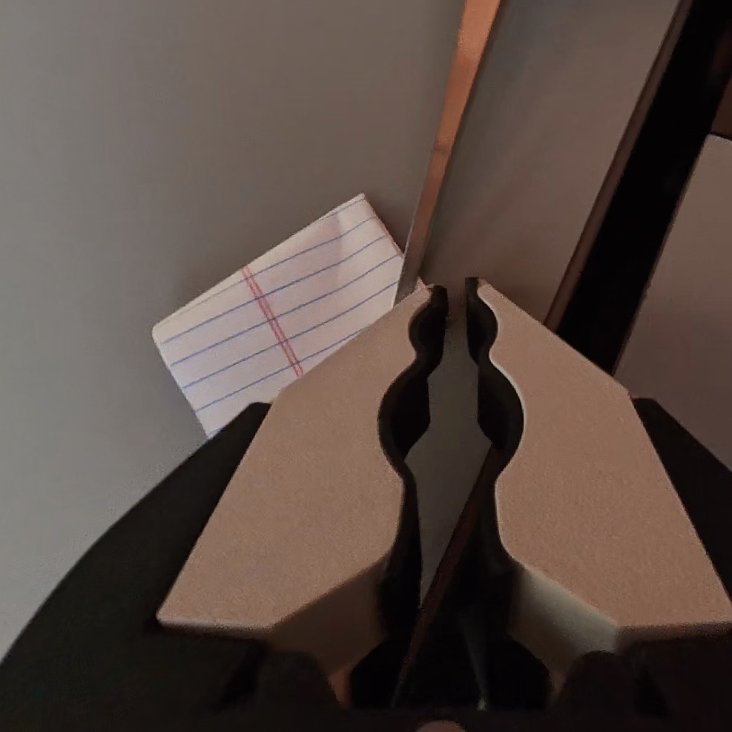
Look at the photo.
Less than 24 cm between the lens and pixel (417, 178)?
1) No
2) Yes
2
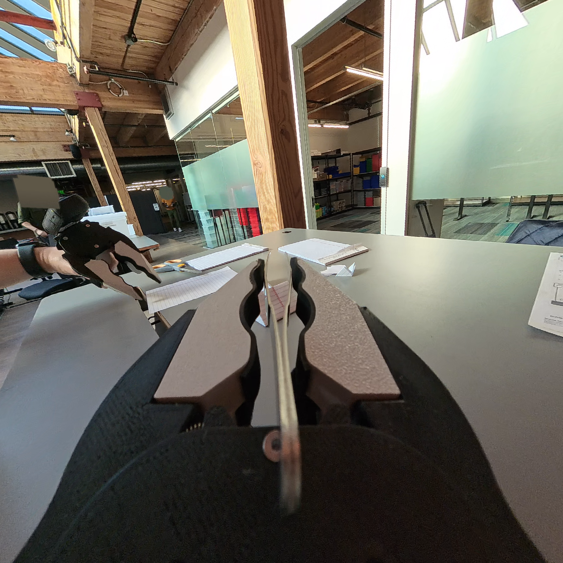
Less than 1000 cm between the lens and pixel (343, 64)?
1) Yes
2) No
1
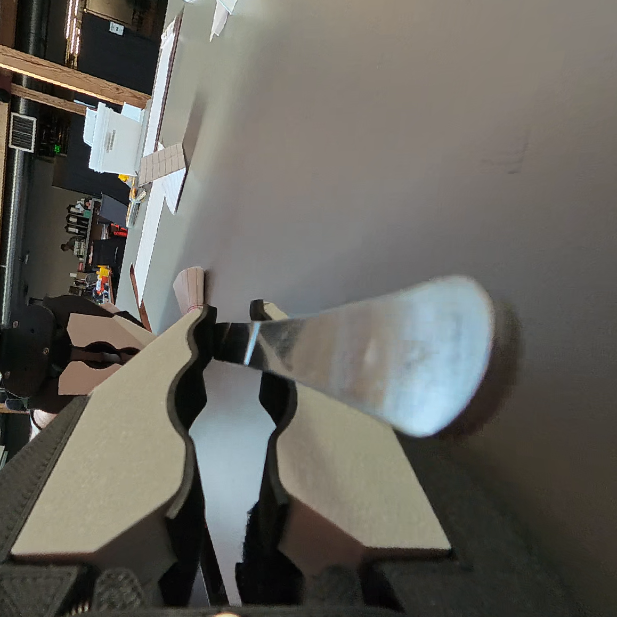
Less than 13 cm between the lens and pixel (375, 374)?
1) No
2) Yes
2
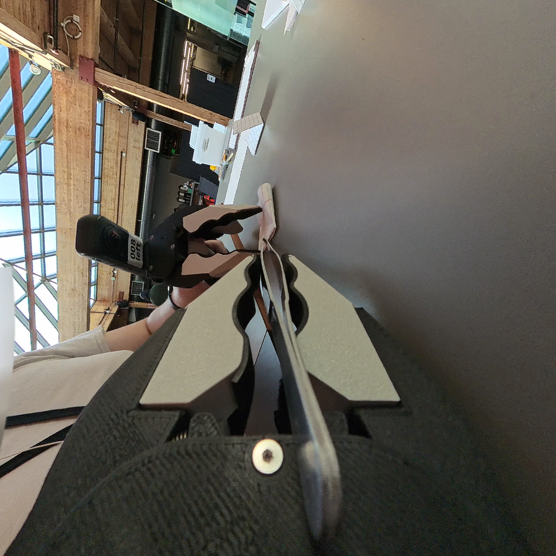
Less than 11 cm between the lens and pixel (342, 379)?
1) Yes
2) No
1
